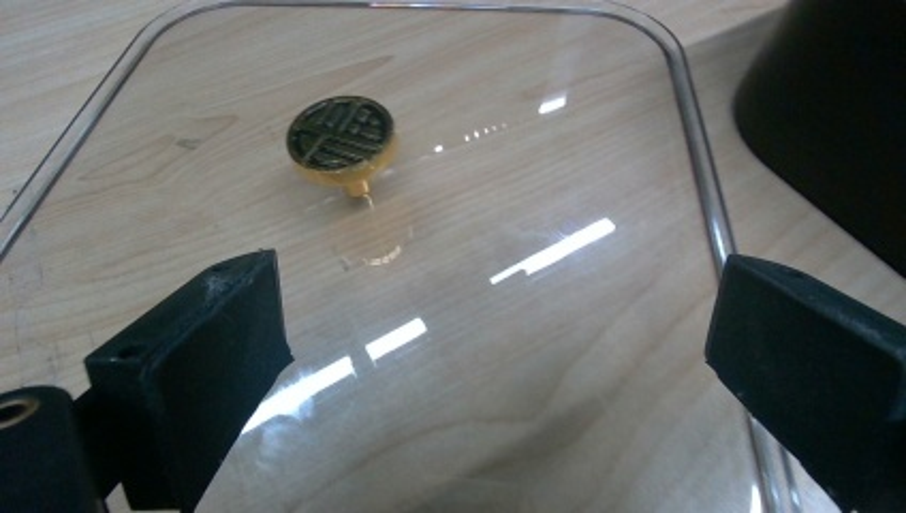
Q: Held up as a printed transparency and seen from its reverse side, which side of the lid would the brass knob be on, left or right?
A: right
Q: If some code reports x(the brass knob) > x(the lid) for this photo, which way across the image, right or left, does its x-axis run?
A: left
